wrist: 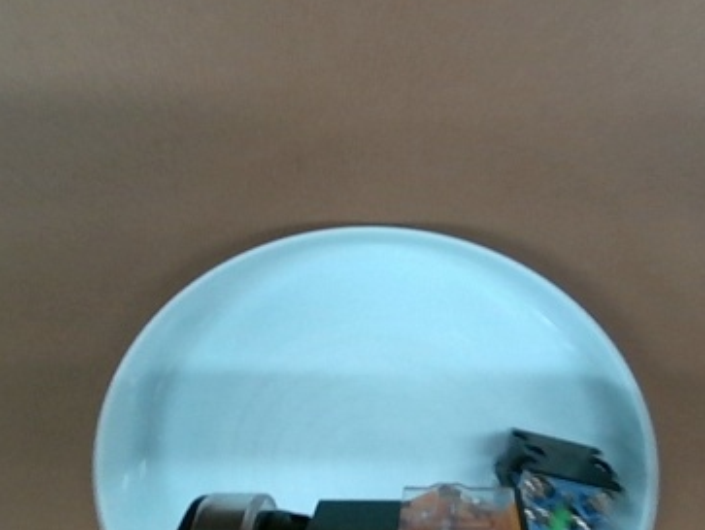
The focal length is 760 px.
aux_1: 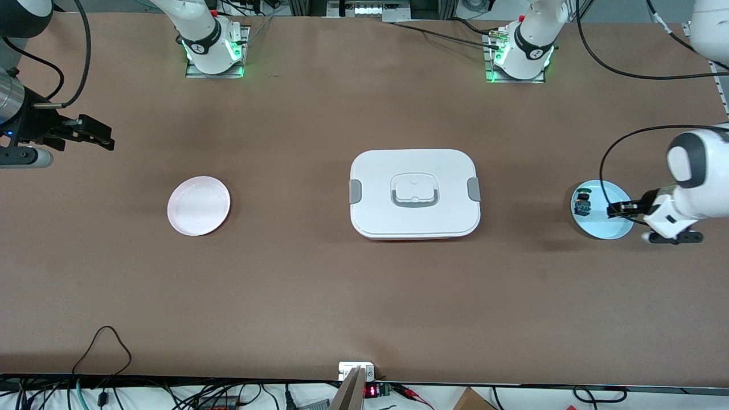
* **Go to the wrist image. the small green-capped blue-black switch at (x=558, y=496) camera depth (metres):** 0.227
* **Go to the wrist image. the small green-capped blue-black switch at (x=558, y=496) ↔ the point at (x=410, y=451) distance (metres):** 0.052
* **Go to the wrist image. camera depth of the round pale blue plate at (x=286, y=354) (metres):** 0.247
